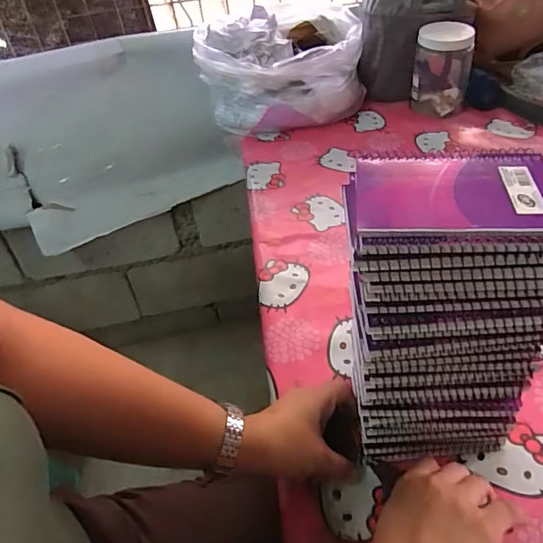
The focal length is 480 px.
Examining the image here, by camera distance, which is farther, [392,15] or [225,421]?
[392,15]

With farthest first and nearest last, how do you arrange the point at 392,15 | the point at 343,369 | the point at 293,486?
1. the point at 392,15
2. the point at 343,369
3. the point at 293,486

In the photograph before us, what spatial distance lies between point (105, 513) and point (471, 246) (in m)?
0.425

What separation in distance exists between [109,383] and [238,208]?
86.2 cm

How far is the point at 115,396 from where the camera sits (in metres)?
0.402

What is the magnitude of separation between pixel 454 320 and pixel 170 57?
0.852 metres

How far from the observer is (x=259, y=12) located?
892 millimetres

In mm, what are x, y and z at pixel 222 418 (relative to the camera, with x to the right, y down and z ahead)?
(-41, 119, 428)

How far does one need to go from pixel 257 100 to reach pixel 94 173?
1.437ft

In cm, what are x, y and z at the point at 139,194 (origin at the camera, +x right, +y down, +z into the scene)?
(-30.7, -18.8, 111.6)

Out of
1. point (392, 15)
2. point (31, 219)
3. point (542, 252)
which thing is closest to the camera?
point (542, 252)

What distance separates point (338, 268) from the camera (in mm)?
665

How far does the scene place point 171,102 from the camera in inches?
40.01

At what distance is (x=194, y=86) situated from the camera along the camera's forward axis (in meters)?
0.992

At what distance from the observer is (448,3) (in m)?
0.818

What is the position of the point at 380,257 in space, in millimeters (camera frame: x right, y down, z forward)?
(68, -11, 300)

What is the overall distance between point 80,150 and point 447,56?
2.574 feet

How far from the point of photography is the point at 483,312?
0.334 metres

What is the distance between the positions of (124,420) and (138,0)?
87.1 cm

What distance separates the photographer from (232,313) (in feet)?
5.045

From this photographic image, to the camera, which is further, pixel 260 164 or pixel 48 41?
pixel 48 41

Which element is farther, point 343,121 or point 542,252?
point 343,121

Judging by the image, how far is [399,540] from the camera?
1.186ft
